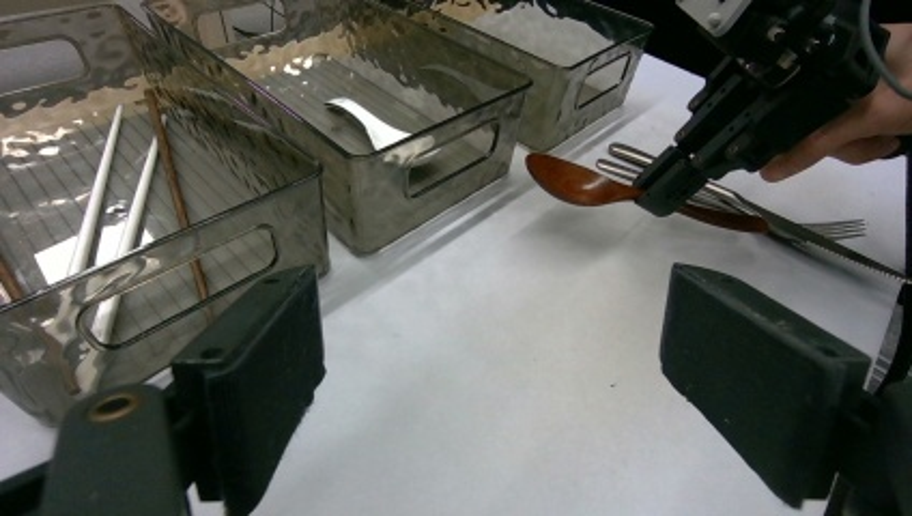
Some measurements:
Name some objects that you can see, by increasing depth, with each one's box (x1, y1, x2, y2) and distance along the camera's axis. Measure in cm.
white chopstick: [75, 138, 159, 391], 19.5 cm
clear gray plastic bin: [0, 6, 329, 424], 20.7 cm
brown wooden chopstick: [0, 254, 82, 393], 24.7 cm
white chopstick: [67, 105, 123, 275], 27.5 cm
metal knife: [609, 144, 910, 284], 34.2 cm
brown wooden chopstick: [144, 88, 209, 301], 37.2 cm
white spoon: [325, 97, 439, 166], 37.4 cm
clear gray plastic bin: [144, 0, 529, 254], 37.7 cm
clear gray plastic bin: [383, 0, 652, 150], 48.0 cm

